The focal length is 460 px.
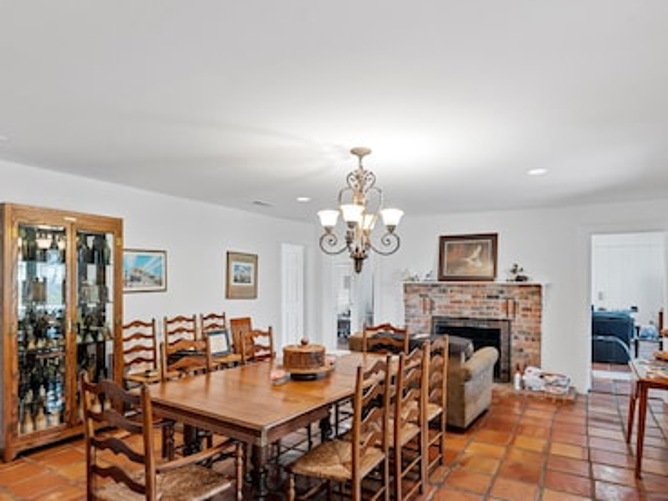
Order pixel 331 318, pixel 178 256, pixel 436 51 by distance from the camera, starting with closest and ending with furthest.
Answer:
1. pixel 436 51
2. pixel 178 256
3. pixel 331 318

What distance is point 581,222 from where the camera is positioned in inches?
214

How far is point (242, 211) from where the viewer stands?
5.99 m

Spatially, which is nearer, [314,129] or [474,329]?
[314,129]

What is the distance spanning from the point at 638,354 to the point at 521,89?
260 inches

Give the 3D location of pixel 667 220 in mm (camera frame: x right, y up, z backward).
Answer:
(3698, 319, -4982)

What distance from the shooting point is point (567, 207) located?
5548 mm

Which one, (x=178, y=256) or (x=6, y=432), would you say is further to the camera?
(x=178, y=256)

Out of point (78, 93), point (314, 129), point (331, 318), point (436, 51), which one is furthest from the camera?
point (331, 318)

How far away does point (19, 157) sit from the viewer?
139 inches

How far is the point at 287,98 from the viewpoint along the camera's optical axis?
7.84 ft

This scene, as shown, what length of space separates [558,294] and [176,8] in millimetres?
5291

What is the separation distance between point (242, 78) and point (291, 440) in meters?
2.76

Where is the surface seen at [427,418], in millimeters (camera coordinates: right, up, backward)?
(589, -1055, -2781)

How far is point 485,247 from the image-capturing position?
6.00m

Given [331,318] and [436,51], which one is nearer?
[436,51]

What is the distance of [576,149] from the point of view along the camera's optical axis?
3.17 metres

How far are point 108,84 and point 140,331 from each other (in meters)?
3.00

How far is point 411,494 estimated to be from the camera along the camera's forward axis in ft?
8.61

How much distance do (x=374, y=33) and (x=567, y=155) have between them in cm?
217

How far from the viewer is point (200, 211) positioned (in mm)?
5427

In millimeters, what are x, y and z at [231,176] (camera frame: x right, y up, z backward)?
(-891, 631, -4109)

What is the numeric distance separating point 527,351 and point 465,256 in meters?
1.44
